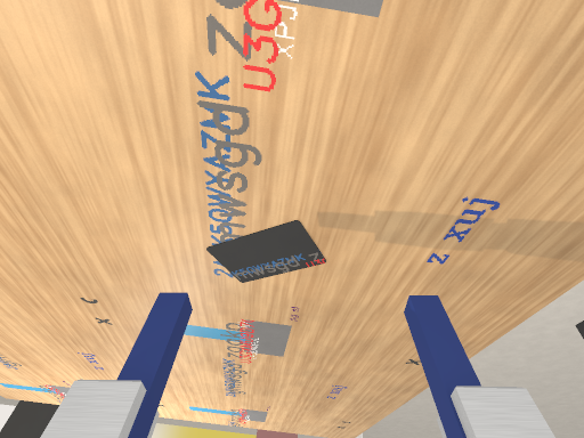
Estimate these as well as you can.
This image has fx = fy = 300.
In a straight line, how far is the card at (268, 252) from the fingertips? 103 mm
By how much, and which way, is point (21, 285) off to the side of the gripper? 291 mm to the left
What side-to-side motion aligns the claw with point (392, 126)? 50 mm to the right
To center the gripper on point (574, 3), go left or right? right
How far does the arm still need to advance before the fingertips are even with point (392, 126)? 66 mm
